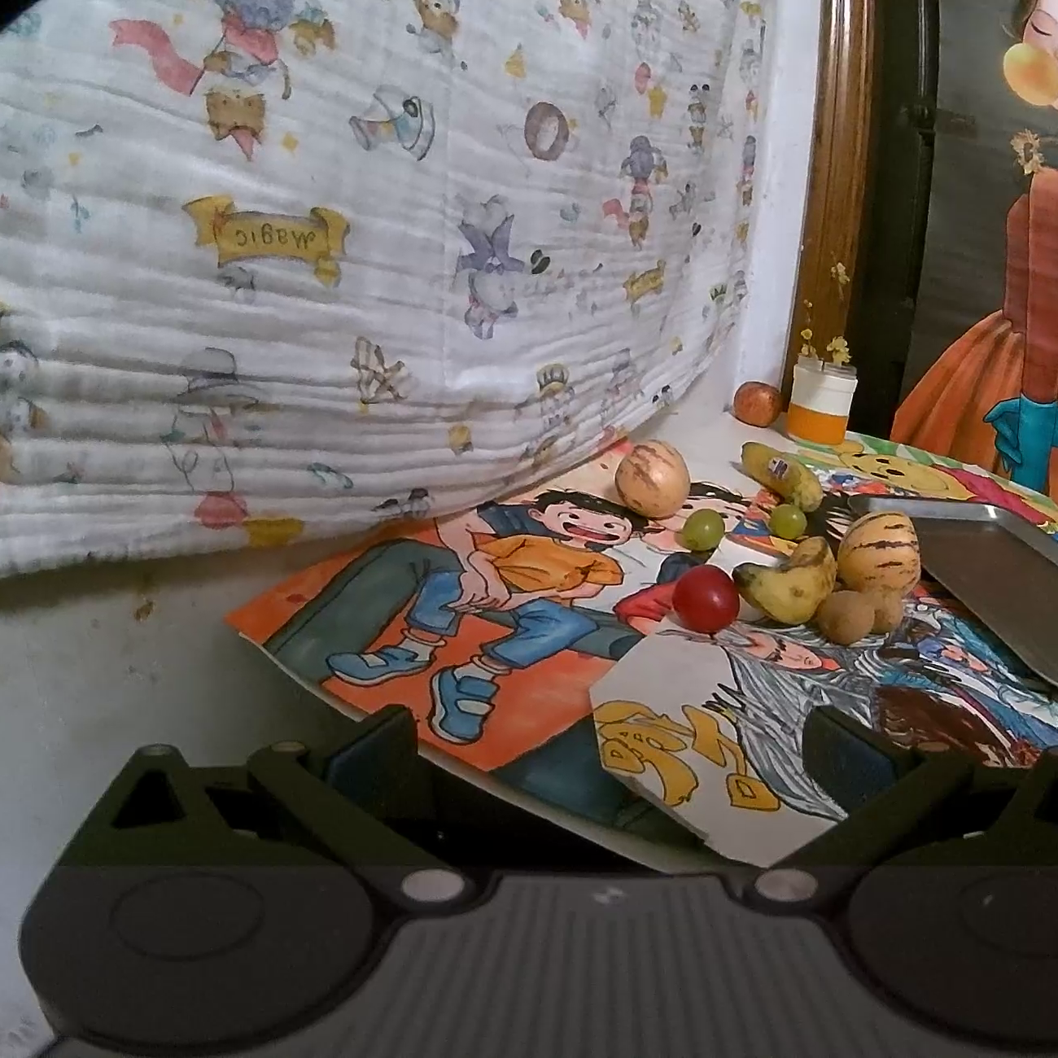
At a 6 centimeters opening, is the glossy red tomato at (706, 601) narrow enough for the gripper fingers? yes
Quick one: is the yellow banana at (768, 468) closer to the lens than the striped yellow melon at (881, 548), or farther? farther
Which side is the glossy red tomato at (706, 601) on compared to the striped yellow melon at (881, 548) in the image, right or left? left
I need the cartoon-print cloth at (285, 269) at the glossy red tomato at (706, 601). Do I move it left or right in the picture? right
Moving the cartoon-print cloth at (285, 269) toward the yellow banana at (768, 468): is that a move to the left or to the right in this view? right
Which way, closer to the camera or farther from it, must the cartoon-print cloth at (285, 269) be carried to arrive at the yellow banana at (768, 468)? farther
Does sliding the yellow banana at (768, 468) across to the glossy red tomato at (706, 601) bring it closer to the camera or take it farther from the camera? closer
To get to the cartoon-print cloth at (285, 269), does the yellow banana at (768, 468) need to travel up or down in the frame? up
